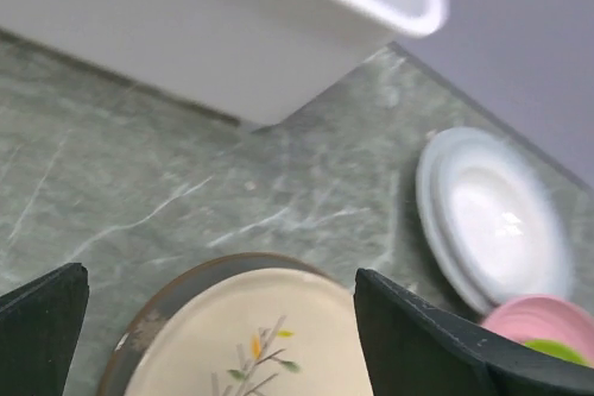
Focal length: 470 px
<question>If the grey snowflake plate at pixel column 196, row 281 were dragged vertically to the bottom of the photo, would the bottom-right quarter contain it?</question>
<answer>No</answer>
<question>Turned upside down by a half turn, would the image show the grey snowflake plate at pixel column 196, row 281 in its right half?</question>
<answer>Yes</answer>
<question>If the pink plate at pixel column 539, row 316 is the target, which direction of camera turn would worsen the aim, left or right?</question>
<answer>Left</answer>
